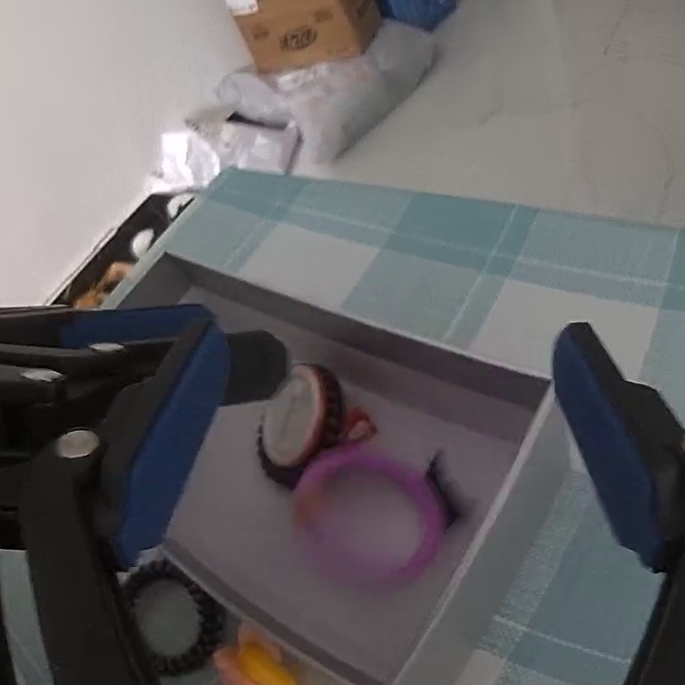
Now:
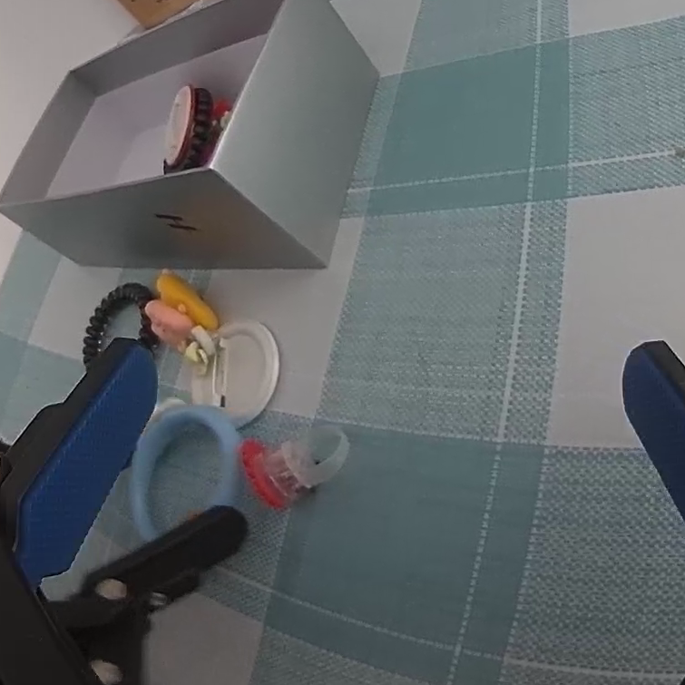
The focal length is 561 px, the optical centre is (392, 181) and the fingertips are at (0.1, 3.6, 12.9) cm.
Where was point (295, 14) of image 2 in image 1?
[532, 466]
